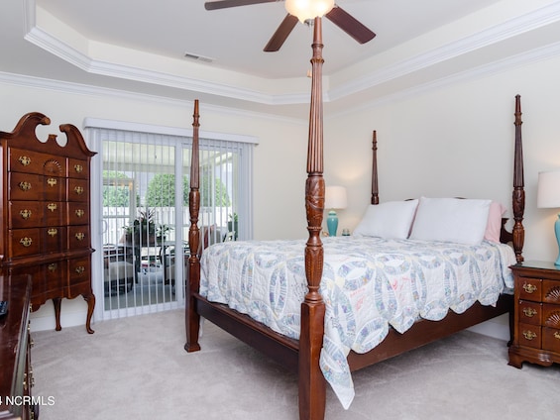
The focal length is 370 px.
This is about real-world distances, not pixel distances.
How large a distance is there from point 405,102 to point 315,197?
280 centimetres

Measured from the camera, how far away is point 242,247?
2651 millimetres

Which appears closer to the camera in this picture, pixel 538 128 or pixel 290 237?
pixel 538 128

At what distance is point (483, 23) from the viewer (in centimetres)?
292

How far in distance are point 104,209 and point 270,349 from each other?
8.70 feet

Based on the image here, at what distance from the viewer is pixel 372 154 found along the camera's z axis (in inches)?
175

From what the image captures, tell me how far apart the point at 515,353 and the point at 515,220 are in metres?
1.01

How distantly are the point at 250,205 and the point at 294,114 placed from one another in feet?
4.50

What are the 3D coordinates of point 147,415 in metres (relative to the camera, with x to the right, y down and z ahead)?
(-0.72, 1.12, 2.01)

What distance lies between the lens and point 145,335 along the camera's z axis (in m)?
3.32

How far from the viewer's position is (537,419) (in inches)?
75.7

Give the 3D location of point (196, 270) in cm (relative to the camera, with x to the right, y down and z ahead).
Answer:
(-67, 49, 298)

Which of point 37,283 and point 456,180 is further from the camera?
point 456,180

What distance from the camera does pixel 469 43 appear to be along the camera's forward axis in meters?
3.00

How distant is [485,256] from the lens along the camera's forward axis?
2.69 metres

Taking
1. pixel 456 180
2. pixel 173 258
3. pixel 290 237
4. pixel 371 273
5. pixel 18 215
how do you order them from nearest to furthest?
pixel 371 273
pixel 18 215
pixel 456 180
pixel 173 258
pixel 290 237

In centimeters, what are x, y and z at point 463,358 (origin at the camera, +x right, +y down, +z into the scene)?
(138, 112, 275)

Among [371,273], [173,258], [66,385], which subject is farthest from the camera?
[173,258]

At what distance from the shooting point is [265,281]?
7.08 feet

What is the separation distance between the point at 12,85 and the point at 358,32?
3.18 metres

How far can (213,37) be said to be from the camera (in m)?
3.37

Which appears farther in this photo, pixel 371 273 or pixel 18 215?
pixel 18 215

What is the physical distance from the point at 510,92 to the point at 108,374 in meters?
3.88
